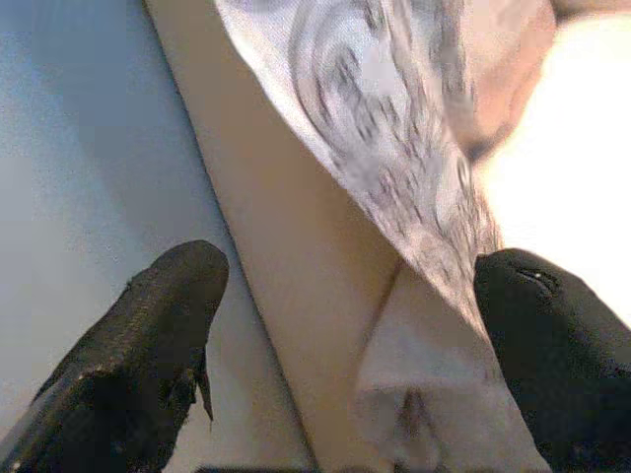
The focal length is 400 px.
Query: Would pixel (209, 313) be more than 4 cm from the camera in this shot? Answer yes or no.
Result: Yes
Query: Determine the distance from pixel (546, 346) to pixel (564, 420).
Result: 1.2 cm
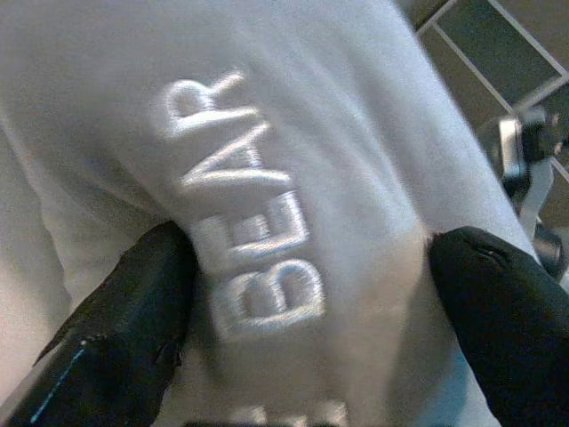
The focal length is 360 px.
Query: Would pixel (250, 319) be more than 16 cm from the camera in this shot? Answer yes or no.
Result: No
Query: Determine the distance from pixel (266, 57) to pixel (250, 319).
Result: 6.2 cm
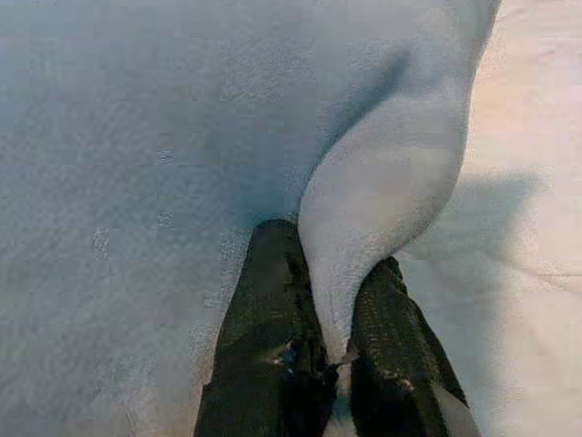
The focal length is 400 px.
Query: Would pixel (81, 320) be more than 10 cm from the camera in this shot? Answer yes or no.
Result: No
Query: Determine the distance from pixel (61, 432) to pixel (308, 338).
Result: 4.6 cm
